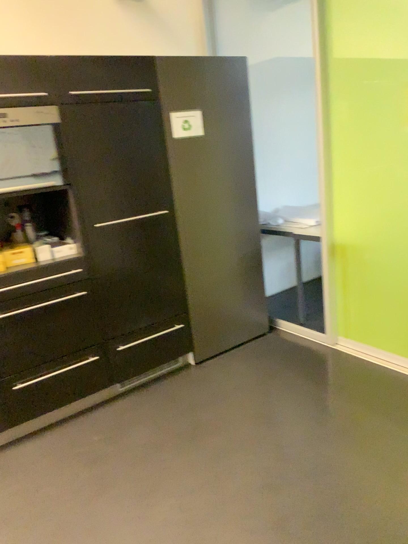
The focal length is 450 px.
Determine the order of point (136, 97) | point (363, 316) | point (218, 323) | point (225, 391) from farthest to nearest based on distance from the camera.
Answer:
1. point (218, 323)
2. point (363, 316)
3. point (225, 391)
4. point (136, 97)

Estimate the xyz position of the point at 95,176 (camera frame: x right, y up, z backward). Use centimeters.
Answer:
(-57, 48, -240)

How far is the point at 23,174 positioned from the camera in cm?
219

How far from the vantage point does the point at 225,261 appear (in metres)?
3.03

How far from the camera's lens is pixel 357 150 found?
2.54 meters

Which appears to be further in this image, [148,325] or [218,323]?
[218,323]

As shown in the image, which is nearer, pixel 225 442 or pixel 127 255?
pixel 225 442

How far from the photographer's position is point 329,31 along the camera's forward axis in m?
2.49

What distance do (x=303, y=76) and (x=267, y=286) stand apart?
73.0 inches

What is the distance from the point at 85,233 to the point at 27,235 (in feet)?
1.41

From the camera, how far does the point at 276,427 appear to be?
224 centimetres

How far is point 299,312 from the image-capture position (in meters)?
3.67

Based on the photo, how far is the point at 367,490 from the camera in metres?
1.78

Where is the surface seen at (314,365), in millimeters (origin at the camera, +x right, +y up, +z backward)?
(689, -615, -2797)

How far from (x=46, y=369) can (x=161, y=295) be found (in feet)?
2.56

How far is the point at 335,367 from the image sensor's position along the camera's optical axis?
8.97 ft

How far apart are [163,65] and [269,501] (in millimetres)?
2242

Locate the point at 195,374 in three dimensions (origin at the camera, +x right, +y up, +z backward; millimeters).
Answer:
(-48, -684, -2869)

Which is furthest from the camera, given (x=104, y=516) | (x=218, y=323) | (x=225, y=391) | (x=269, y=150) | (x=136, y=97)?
(x=269, y=150)

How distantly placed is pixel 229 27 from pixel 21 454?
3.29 metres

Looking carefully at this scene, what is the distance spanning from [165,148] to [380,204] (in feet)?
4.09

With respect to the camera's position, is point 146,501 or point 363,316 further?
point 363,316

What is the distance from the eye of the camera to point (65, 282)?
2.39 meters
